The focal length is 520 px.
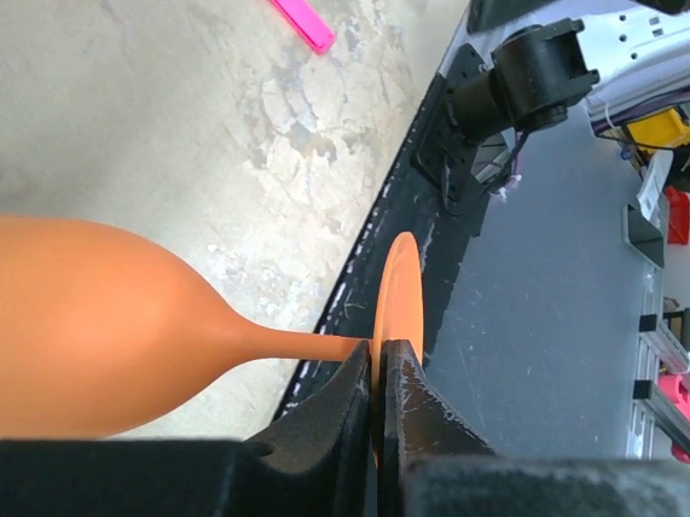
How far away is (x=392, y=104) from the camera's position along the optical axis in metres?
0.503

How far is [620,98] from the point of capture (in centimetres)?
74.5

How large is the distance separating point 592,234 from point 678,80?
0.251m

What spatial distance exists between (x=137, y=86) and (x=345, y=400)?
0.316 metres

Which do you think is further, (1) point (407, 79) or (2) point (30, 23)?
(1) point (407, 79)

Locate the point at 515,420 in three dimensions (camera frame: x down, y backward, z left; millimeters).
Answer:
(168, -516, -176)

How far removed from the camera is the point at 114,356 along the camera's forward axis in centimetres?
15.9

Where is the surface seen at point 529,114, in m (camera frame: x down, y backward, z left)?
(-0.130, -0.448, -0.166)

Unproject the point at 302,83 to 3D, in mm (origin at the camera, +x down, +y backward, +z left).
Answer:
(-144, -438, 33)

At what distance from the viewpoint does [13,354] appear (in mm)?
156

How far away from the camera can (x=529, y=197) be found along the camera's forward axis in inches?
24.31

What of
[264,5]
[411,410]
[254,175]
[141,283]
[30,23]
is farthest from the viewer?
[264,5]

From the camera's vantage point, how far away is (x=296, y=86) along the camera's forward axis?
1.422 feet

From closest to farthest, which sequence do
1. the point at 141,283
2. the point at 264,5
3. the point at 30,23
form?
the point at 141,283
the point at 30,23
the point at 264,5

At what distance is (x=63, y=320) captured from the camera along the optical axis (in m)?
0.156

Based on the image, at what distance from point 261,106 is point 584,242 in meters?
0.492

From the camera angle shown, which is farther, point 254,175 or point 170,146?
point 254,175

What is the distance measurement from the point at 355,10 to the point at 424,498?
528mm

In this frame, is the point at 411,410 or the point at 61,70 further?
the point at 61,70

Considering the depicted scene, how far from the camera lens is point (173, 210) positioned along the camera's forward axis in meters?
0.351

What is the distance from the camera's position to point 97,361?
0.158m

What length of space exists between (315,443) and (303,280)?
0.324m

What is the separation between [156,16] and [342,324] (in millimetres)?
253
